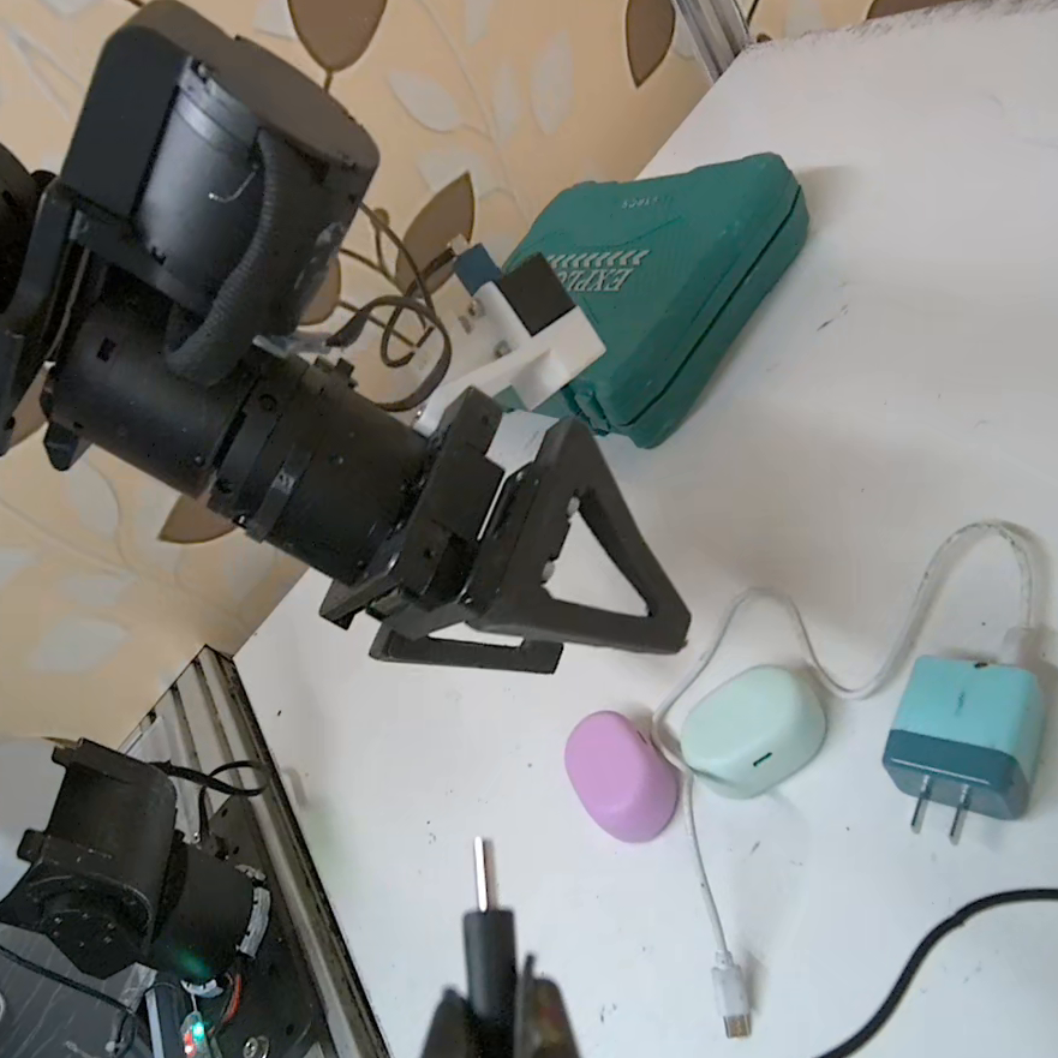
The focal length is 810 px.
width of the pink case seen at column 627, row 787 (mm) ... 39
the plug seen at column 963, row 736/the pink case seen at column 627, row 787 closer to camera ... plug
